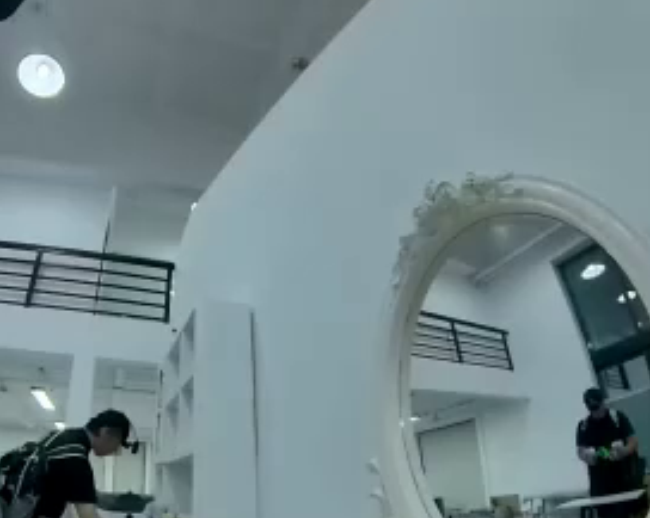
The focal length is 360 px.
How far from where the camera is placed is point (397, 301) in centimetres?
73.6

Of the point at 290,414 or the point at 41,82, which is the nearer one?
the point at 290,414

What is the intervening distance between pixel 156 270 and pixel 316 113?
304.4 cm

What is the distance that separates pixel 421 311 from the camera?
74.3cm

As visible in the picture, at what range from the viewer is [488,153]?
0.66m

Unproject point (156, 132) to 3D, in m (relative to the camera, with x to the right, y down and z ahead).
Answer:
(-2.075, -1.748, 4.421)

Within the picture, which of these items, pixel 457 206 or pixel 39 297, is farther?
pixel 39 297

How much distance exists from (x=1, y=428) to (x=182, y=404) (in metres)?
5.07

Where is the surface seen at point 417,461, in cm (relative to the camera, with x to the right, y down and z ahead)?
(19.2, 36.6, 62.9)

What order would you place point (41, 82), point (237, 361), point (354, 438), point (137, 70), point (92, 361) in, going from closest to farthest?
point (354, 438)
point (237, 361)
point (92, 361)
point (41, 82)
point (137, 70)

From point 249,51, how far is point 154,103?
4.306 ft

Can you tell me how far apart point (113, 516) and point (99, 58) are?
15.158 feet

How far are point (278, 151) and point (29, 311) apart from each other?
2860 mm

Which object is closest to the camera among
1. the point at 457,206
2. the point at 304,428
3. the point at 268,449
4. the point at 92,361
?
the point at 457,206

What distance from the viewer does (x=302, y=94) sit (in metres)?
1.50

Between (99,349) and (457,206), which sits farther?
(99,349)

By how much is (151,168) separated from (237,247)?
355.9 cm

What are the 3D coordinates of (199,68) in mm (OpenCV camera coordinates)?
(-1336, -2327, 4069)

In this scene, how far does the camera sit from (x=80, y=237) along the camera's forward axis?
3.77 meters

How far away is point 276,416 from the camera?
1.13m

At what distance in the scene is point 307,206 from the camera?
126.1 cm

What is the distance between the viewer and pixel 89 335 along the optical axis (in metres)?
2.82

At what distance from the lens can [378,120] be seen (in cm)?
98.3
